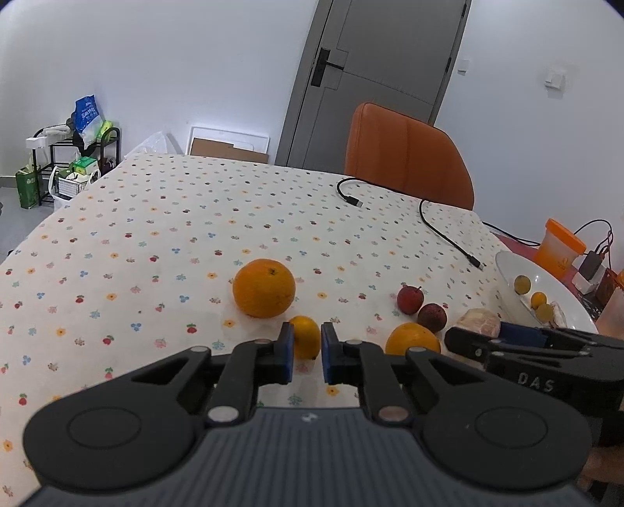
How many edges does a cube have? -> A cube has twelve edges.
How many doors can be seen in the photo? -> One
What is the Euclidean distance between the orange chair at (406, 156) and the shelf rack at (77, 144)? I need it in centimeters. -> 174.4 cm
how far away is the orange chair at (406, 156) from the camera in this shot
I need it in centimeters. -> 68.8 cm
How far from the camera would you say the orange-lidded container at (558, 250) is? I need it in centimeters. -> 39.1 cm
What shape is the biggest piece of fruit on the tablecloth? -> It is round, like a ball.
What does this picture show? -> A black gripper reaches toward a small orange fruit on a table with a patterned cloth, with other fruit, cables, a plate and a chair around it.
